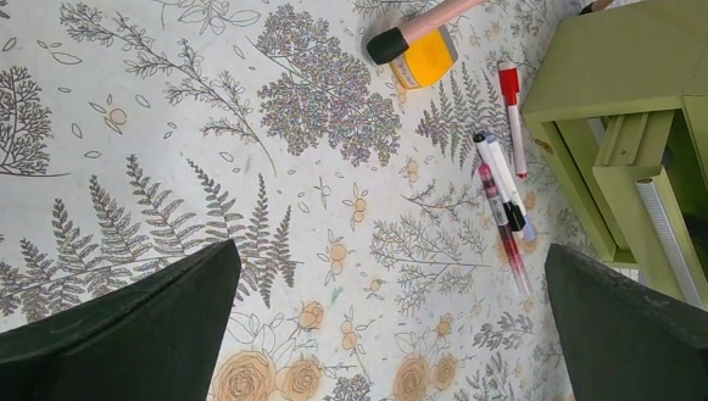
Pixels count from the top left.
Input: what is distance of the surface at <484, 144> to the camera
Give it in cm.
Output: It's 44.8 centimeters away.
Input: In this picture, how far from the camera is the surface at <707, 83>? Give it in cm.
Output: The camera is 38.7 centimeters from the surface at <707, 83>.
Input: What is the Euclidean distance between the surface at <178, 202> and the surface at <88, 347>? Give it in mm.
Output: 202 millimeters
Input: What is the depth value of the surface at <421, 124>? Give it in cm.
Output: 40.4 centimeters.
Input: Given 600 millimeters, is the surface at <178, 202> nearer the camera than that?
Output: Yes
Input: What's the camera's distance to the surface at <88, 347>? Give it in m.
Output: The surface at <88, 347> sits about 0.082 meters away.
